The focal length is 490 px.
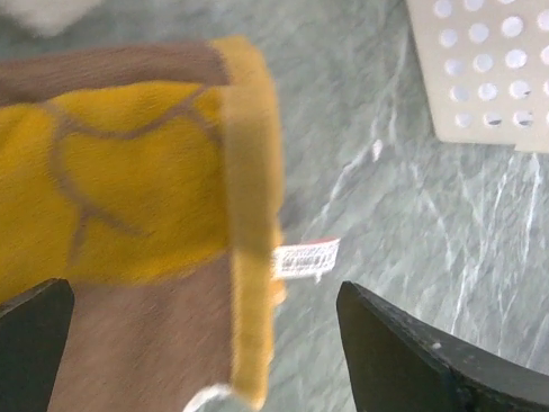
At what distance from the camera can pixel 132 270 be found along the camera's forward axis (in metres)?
0.160

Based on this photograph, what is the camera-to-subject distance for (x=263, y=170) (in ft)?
0.520

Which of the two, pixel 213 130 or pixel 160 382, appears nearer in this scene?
pixel 213 130

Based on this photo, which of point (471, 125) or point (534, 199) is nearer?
point (471, 125)

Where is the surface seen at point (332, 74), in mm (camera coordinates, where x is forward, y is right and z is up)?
(238, 27, 62)

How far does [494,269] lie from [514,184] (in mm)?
63

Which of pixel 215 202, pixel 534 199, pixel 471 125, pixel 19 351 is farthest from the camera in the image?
pixel 534 199

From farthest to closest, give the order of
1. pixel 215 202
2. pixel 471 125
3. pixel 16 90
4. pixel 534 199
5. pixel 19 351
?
pixel 534 199, pixel 471 125, pixel 215 202, pixel 16 90, pixel 19 351

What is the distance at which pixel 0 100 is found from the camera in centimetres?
13.1

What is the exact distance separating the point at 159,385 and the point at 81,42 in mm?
125

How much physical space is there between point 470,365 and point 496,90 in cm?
19.9

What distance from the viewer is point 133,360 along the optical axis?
0.168 metres

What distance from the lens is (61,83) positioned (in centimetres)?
13.9

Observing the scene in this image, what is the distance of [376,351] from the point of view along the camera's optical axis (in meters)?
0.111

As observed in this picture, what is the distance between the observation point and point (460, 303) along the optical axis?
341 mm

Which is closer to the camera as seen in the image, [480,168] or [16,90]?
[16,90]

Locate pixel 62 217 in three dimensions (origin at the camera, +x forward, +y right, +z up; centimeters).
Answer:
(14.2, -6.5, -0.4)

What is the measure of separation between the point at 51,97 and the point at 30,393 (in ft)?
0.268

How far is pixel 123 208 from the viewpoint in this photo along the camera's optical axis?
15.1cm

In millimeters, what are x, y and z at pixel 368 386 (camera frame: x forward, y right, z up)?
(117, 22, -43)

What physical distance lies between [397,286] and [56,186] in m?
0.213

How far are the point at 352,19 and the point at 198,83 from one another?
0.119 meters

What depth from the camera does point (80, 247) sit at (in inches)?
5.86
